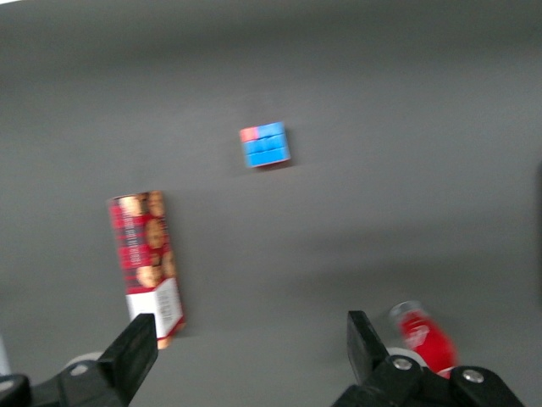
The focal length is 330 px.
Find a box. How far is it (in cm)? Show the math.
Position in the image: (138, 214)
Endpoints: (134, 194), (163, 347)
Apparent span = √((163 − 134)² + (347 − 194)²) = 156 px
Physical span ≈ 22.9 cm
Depth = focal length × physical span ÷ apparent span = 330 × 22.9 ÷ 156 = 48.4 cm
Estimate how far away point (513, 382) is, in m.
0.54
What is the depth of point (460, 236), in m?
0.52
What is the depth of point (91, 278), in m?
0.57
